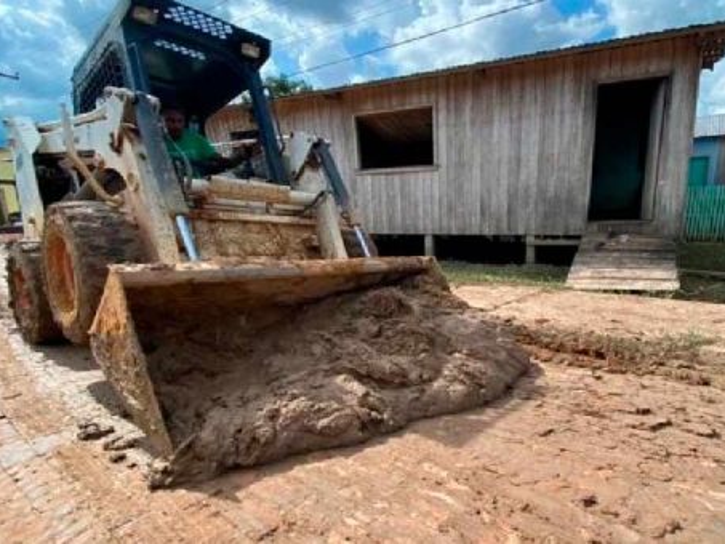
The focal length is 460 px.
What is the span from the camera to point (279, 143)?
15.2 feet

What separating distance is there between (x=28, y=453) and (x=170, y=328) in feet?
2.72

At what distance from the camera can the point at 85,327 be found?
3.15 metres

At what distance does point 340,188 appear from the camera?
434 centimetres

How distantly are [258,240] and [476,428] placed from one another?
207cm

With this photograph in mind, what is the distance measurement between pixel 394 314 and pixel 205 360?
1150 mm

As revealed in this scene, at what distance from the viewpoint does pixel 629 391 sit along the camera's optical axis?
278 cm

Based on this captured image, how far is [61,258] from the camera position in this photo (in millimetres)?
3708

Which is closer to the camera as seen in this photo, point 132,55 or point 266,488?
point 266,488

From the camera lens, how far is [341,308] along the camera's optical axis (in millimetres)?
3031

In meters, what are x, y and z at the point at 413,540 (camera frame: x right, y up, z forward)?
(0.18, -0.92, 1.58)

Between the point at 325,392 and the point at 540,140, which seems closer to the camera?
the point at 325,392

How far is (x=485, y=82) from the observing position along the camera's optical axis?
8510 millimetres

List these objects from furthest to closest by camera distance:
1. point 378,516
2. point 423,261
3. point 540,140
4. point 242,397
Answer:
point 540,140, point 423,261, point 242,397, point 378,516

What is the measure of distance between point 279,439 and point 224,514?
393 mm

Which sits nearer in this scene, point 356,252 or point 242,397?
point 242,397

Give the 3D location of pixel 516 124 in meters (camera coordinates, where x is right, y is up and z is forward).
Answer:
(2.85, 2.73, 8.37)

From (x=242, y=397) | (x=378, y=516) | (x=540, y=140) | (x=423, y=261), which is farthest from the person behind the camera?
(x=540, y=140)

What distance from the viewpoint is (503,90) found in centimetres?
839

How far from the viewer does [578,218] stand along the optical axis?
8.00m

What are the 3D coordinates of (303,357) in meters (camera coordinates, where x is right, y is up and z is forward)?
(-0.32, -0.48, 2.64)

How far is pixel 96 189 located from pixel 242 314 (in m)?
1.72

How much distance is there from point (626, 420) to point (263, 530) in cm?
188
